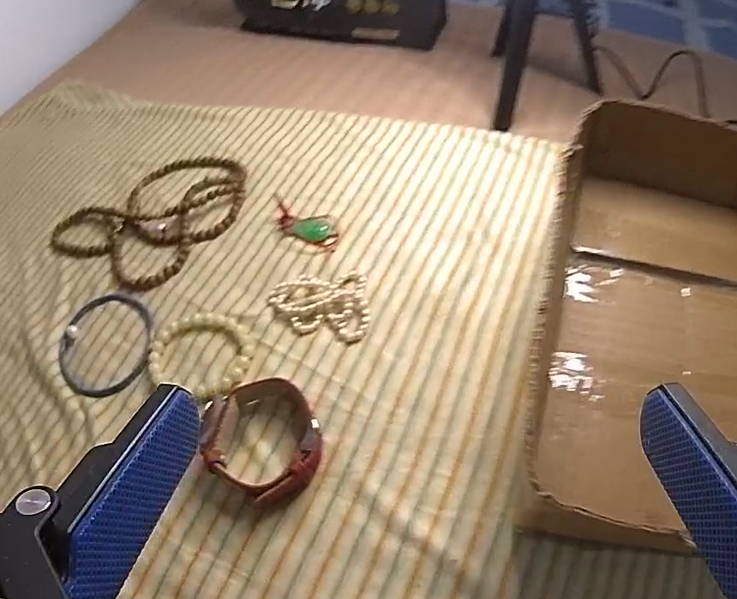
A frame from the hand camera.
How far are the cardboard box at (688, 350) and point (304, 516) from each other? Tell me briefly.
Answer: About 0.215 m.
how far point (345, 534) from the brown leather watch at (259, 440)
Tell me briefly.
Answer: Just about 0.063 m.
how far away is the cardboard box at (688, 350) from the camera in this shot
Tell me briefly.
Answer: Roughly 0.249 m from the viewpoint.
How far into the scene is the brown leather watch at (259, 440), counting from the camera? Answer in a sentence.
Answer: It's about 0.252 m away.
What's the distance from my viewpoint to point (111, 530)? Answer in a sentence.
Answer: That's 0.074 m.
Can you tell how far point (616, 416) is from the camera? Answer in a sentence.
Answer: It's roughly 0.232 m from the lens.
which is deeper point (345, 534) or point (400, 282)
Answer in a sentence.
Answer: Point (400, 282) is more distant.
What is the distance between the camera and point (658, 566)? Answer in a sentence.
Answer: It's roughly 0.190 m from the lens.
